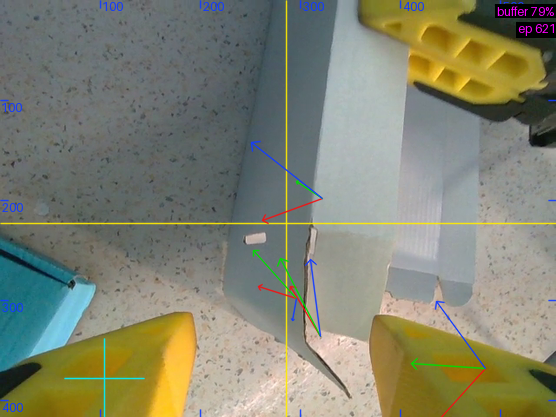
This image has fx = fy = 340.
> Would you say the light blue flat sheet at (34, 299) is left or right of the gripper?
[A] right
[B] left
B
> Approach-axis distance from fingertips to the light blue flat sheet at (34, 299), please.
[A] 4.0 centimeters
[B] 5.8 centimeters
B
